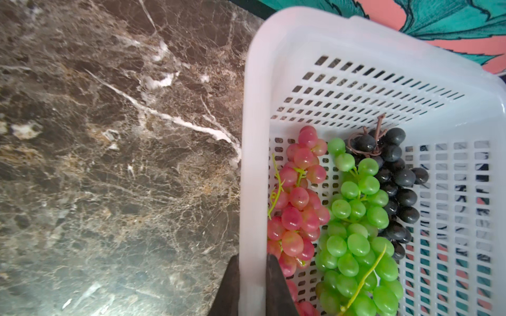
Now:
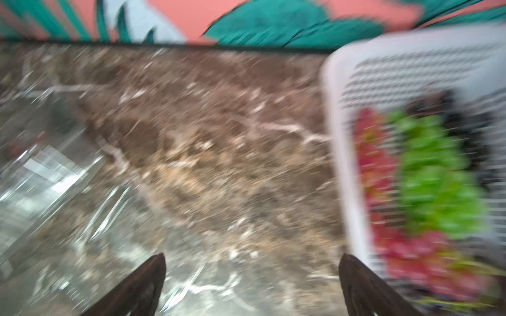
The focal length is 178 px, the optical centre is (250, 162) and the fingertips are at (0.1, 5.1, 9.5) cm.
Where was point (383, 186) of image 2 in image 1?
[304, 253]
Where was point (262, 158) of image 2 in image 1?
[153, 177]
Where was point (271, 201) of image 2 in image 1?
[159, 253]
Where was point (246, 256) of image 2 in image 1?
out of view
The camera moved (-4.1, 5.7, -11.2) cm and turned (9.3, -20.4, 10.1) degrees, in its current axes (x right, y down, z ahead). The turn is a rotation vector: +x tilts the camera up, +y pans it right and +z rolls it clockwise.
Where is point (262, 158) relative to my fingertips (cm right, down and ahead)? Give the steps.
Match in image 1: (153, 177)
Lens distortion: small
With the camera's turn undone = (153, 177) rotated by (-9.3, 20.4, -10.1) degrees = (229, 214)
Parallax in y = 214 - 158 = 56 px
Pixels from centre = 214 - 162 = 52 px
Depth = (focal length · move down - pixels from centre · move ahead) / parallax = (178 · 5.7 - 52 · (-11.2)) / 56 = (1014.6 - (-582.4)) / 56 = 1597 / 56 = 28.5 cm
Right of the camera = (x - centre x) · depth / focal length = (262 - 250) · 28.5 / 178 = 1.9 cm
Down from the camera = (y - centre y) · depth / focal length = (158 - 162) · 28.5 / 178 = -0.6 cm
From the fingertips = (right, down, depth) - fingertips = (1.9, -0.6, 28.5) - (0.1, 5.1, 9.5) = (1.8, -5.7, 19.0) cm
Between the fingers? no
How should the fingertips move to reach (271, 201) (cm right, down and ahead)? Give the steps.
Match in image 1: (159, 253)
Lens distortion: small
With the camera's turn undone = (159, 253) rotated by (-9.3, 20.4, -10.1) degrees = (243, 291)
Parallax in y = 291 - 201 = 90 px
Pixels from centre = 291 - 162 = 129 px
Depth = (focal length · move down - pixels from centre · move ahead) / parallax = (178 · 5.7 - 129 · (-11.2)) / 90 = (1014.6 - (-1444.8)) / 90 = 2459.4 / 90 = 27.3 cm
Right of the camera ≈ 3.3 cm
Down from the camera ≈ 5.5 cm
From the fingertips = (right, down, depth) - fingertips = (3.3, 5.5, 27.3) - (0.1, 5.1, 9.5) = (3.2, 0.4, 17.8) cm
Between the fingers? no
